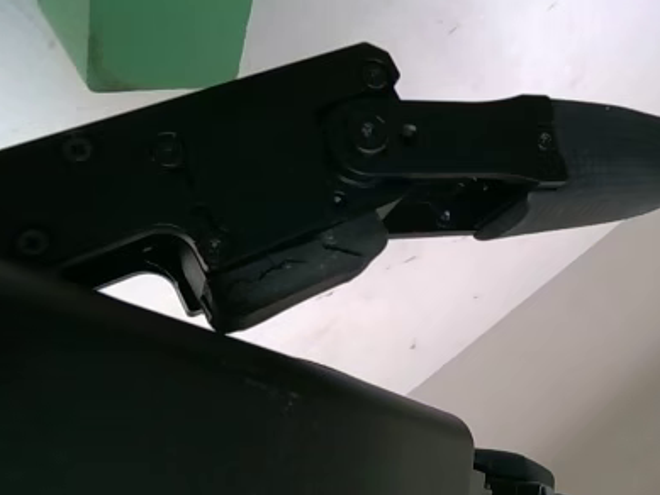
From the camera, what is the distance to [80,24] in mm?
196

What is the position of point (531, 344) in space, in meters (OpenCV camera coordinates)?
(0.251, 0.121, 0.804)

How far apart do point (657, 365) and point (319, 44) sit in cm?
78.2

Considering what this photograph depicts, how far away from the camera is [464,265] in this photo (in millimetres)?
527

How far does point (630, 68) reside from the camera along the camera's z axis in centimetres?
45.5

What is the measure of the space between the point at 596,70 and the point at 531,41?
8.5 cm

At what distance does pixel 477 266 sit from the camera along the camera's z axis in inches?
21.36

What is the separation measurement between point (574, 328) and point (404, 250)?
1.476 ft

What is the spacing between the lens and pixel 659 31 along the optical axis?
0.44 m

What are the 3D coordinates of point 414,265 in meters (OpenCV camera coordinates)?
(0.063, 0.013, 0.486)

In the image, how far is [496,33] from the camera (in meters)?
0.35

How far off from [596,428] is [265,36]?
784 mm

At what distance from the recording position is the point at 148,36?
20.1cm

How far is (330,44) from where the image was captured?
0.30 metres

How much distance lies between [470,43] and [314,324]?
0.729 ft

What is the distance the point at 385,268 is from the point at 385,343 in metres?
0.11

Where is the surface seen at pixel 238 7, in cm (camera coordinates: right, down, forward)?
(-2.7, -7.3, 20.9)

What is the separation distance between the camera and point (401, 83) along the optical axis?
1.135 ft
